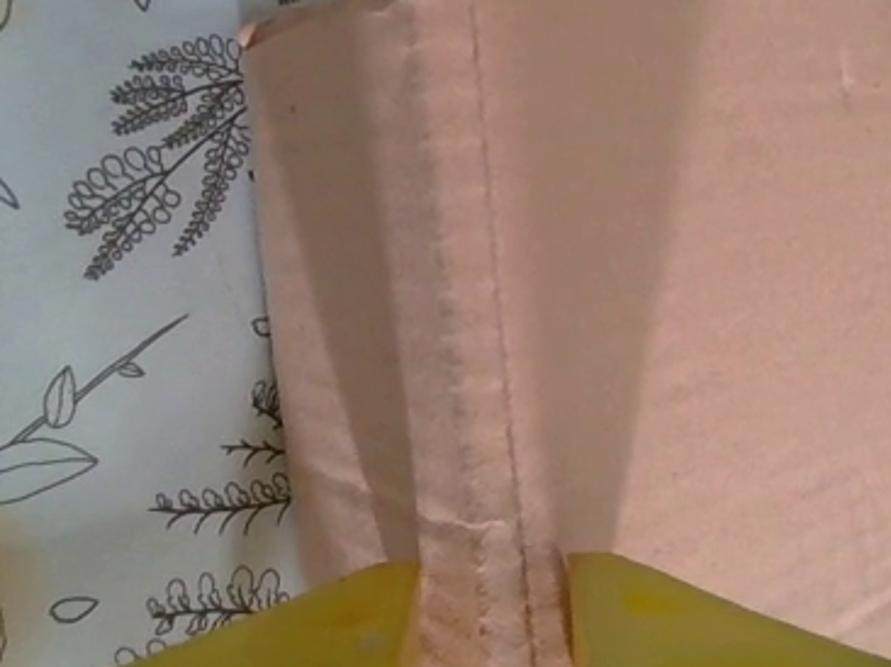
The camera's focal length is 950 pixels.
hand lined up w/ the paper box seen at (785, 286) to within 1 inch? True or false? False
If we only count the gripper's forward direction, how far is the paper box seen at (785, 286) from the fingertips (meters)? About 0.033 meters.
